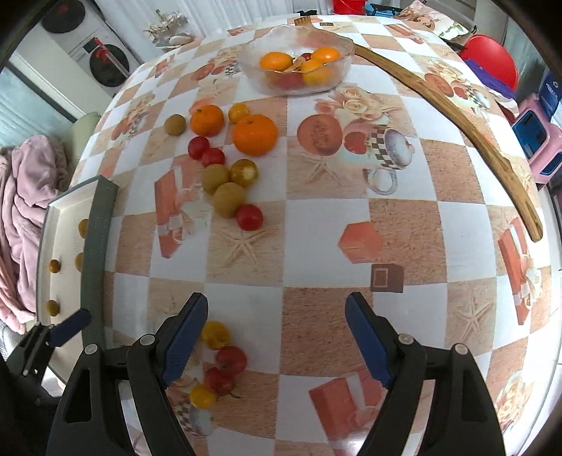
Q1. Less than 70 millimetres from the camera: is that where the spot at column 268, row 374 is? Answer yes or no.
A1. No.

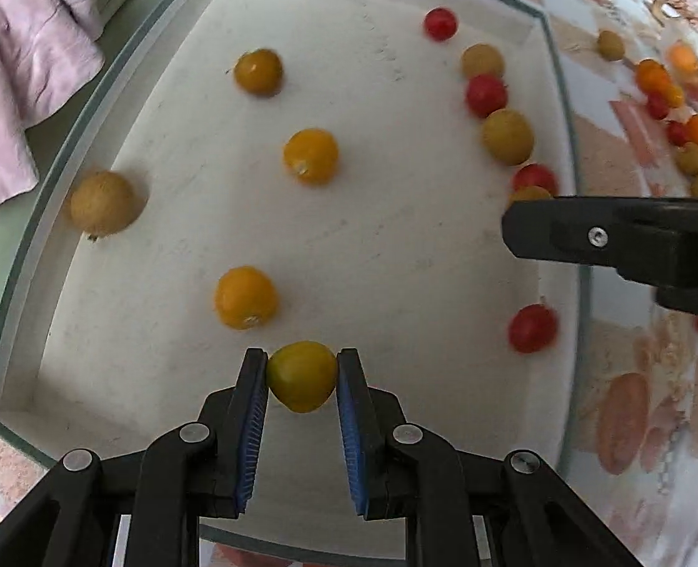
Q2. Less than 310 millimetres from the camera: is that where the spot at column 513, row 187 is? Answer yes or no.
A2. Yes.

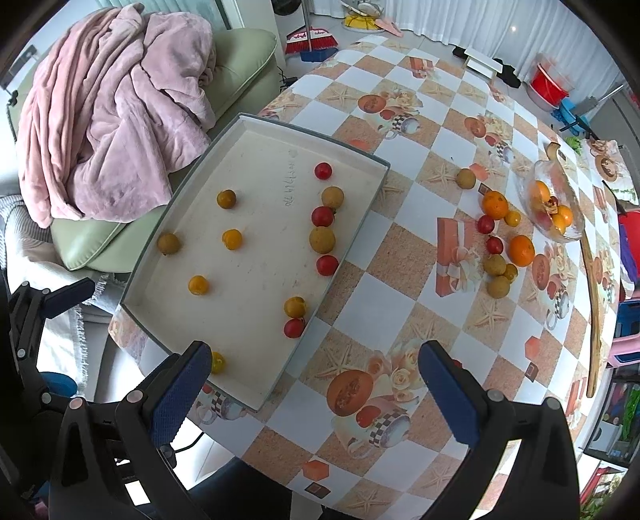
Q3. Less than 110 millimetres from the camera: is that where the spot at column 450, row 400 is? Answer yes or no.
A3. Yes.

